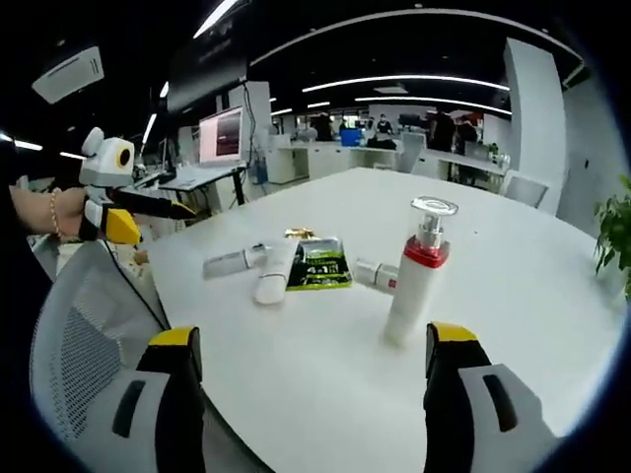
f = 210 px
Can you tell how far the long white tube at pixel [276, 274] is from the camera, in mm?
311mm or so.

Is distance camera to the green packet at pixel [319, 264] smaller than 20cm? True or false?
False.

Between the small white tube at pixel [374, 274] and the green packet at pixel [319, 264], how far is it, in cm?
That's roughly 10.4cm.

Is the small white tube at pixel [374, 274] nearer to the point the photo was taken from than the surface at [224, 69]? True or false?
True.

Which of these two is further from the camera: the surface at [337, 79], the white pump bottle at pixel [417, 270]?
The farther one is the surface at [337, 79].

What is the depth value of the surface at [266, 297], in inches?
Somewhere near 11.4in.

